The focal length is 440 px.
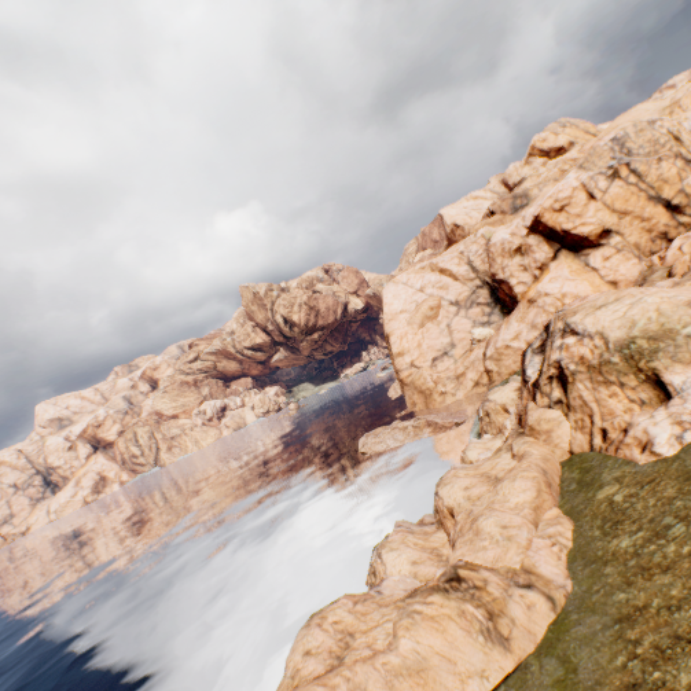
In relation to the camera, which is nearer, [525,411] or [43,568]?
[525,411]

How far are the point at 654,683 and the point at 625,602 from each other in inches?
114

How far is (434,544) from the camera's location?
23.5m

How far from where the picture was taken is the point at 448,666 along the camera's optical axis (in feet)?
41.0

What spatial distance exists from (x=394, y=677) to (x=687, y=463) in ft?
44.7

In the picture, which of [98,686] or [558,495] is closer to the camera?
[558,495]

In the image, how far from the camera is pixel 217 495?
215 ft

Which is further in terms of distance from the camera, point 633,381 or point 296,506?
point 296,506

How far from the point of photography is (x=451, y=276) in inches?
2720

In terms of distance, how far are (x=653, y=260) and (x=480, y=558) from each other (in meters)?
47.4

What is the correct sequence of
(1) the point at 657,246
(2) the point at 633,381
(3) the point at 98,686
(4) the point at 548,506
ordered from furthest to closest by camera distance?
1. (1) the point at 657,246
2. (3) the point at 98,686
3. (2) the point at 633,381
4. (4) the point at 548,506

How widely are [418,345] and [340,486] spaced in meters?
30.0

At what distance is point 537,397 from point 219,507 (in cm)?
4643

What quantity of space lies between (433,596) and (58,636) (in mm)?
40610

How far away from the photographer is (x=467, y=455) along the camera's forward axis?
31609 millimetres

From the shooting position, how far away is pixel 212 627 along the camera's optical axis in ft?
90.5

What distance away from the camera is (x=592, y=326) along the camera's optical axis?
77.0 feet

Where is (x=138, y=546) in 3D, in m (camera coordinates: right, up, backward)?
(-27.16, -26.48, -56.74)

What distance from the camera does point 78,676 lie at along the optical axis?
29.0 meters

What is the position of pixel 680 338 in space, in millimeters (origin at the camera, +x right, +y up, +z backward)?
(15330, 260, -19727)

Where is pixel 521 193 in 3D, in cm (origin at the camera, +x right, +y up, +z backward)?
(2748, 2348, -6953)

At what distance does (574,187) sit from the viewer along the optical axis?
56.4 meters

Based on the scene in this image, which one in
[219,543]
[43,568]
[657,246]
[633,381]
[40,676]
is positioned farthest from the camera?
[43,568]
